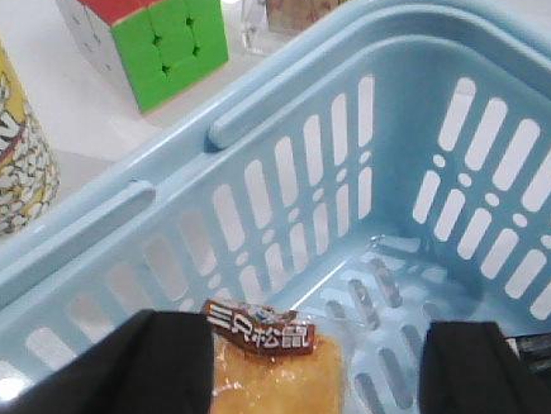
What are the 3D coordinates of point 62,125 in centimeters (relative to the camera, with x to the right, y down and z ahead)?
(-16.3, -6.2, 49.6)

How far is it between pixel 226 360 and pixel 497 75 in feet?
0.651

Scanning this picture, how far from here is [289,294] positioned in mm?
405

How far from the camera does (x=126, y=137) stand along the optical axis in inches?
19.13

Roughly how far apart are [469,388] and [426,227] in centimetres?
32.2

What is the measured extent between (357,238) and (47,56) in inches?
12.07

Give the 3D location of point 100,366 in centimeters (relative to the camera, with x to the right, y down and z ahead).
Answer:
(-2.5, 2.3, 9.4)

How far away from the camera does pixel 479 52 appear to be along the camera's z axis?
11.34 inches

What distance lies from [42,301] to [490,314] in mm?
271

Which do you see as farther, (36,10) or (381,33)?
(36,10)

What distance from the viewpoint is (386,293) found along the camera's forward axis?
40.4 centimetres

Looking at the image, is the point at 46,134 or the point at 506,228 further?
the point at 46,134

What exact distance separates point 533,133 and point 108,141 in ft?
1.030

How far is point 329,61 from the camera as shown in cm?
28.9

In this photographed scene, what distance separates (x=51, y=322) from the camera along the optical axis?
0.252 metres

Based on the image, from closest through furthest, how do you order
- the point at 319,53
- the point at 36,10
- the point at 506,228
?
the point at 319,53 < the point at 506,228 < the point at 36,10

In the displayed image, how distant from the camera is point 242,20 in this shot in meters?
0.530

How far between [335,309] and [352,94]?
0.493 ft

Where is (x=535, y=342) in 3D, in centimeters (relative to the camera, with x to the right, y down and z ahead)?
(14.0, 7.3, 32.6)

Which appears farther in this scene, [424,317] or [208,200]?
[424,317]

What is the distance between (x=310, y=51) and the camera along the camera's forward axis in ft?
0.919

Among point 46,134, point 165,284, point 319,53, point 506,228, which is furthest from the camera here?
point 46,134

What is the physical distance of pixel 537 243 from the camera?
0.329m
